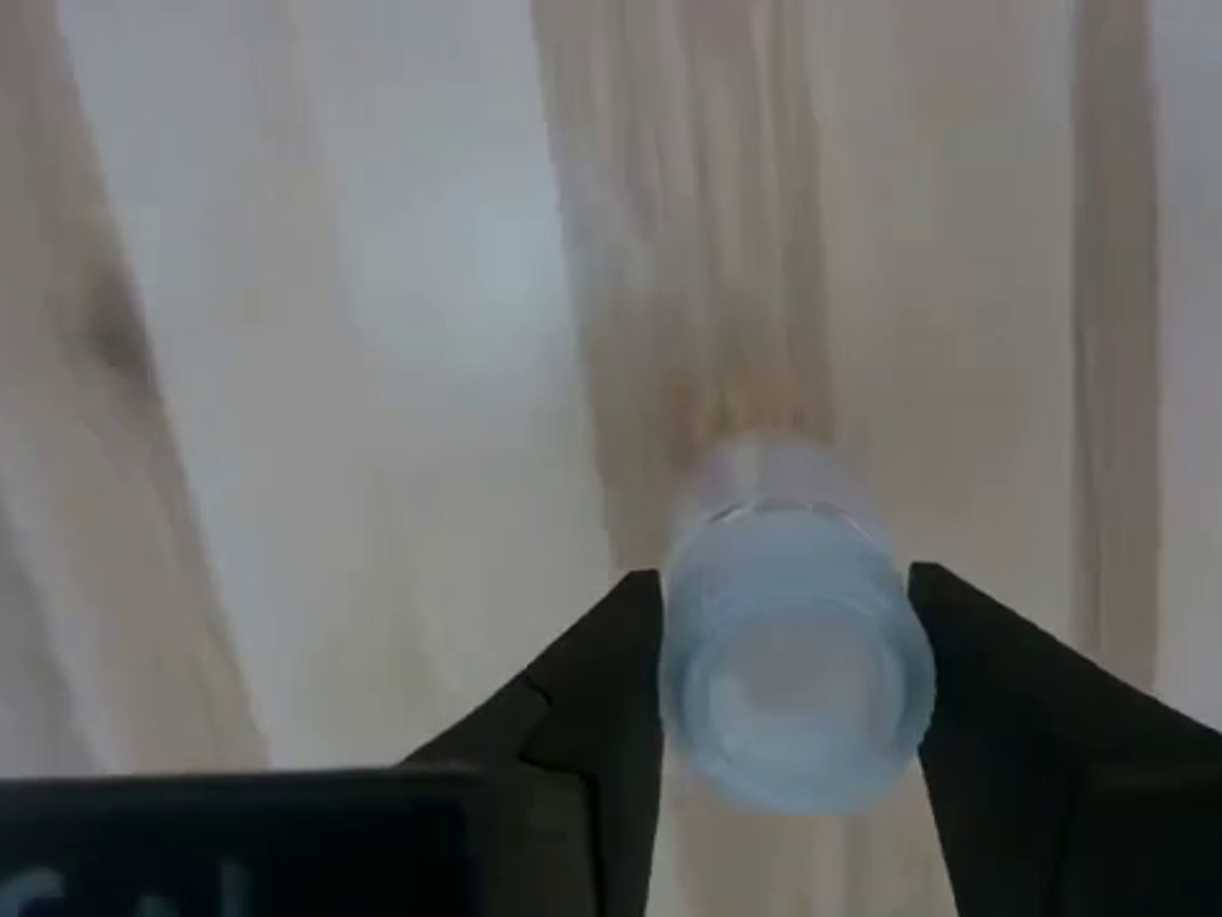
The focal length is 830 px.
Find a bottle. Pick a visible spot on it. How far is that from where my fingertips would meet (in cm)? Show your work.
Where the fingertips would meet: at (774, 611), depth ≈ 11.0 cm
Bottle: at (795, 638), depth ≈ 8.4 cm
Forward = object depth − fingertip depth = 8.4 − 11.0 = -2.6 cm
Right of the fingertips ≈ 0.0 cm
Down from the fingertips ≈ -0.2 cm
Total distance = √(forward² + right² + down²) = √((-2.6)² + 0.0² + (-0.2)²) = 2.6 cm
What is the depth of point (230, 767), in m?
0.190
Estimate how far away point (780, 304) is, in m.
0.152
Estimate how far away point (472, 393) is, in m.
0.161
